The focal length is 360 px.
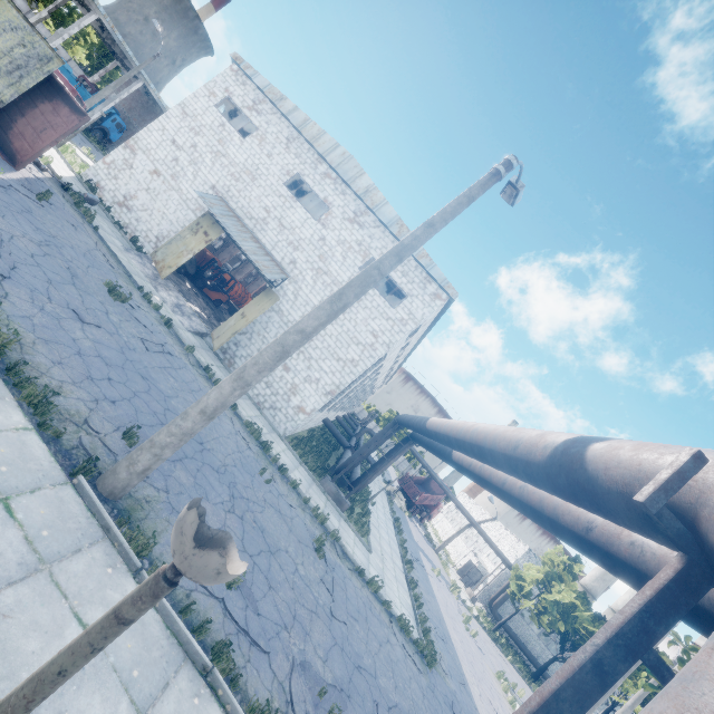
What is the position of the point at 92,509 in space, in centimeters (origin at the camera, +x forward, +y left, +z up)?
(523, 388, -223)

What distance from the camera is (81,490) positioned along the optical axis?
17.3ft

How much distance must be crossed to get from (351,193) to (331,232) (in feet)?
8.16

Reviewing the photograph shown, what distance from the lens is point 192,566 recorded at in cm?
117

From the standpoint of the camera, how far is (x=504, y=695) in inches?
750

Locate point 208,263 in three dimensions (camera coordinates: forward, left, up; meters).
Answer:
(25.20, 10.51, 6.58)

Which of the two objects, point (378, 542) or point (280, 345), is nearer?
point (280, 345)

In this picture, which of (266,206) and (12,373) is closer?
(12,373)

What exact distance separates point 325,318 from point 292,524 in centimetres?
792

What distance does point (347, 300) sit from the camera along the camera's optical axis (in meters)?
6.07

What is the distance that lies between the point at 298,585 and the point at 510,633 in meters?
36.5

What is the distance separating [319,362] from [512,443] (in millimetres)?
14741

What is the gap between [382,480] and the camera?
44.1 m

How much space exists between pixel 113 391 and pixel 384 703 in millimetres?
9505

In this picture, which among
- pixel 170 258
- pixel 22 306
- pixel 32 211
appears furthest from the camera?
pixel 170 258

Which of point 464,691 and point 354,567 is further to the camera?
point 464,691

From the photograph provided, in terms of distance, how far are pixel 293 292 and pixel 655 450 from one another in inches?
699

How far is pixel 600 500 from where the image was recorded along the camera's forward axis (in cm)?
233

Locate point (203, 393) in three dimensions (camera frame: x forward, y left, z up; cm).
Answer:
(1262, 542, -128)

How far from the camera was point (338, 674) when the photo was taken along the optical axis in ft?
24.9

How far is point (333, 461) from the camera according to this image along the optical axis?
24734 mm

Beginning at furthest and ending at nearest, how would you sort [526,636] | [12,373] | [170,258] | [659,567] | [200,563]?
[526,636] > [170,258] > [12,373] > [659,567] > [200,563]

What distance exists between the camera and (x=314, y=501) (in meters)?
14.6
